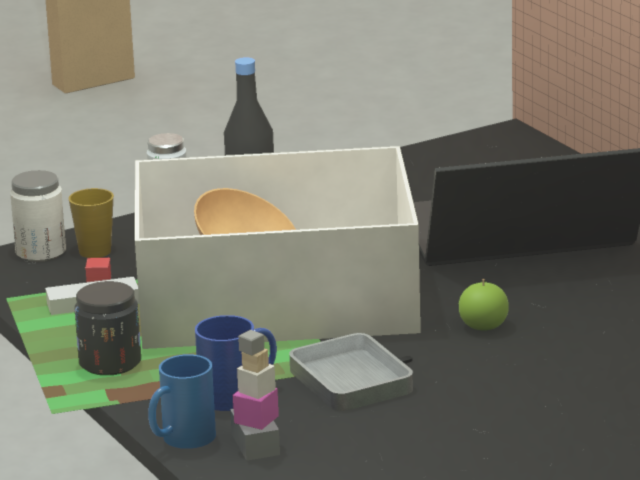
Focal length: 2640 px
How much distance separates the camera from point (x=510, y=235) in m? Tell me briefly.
The depth is 3.98 meters.
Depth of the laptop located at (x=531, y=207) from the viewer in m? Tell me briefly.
The depth is 3.94 meters.
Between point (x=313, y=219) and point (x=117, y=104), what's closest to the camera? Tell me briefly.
Point (x=313, y=219) sits closer.
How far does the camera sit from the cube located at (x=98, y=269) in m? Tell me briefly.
I'd estimate 3.96 meters.
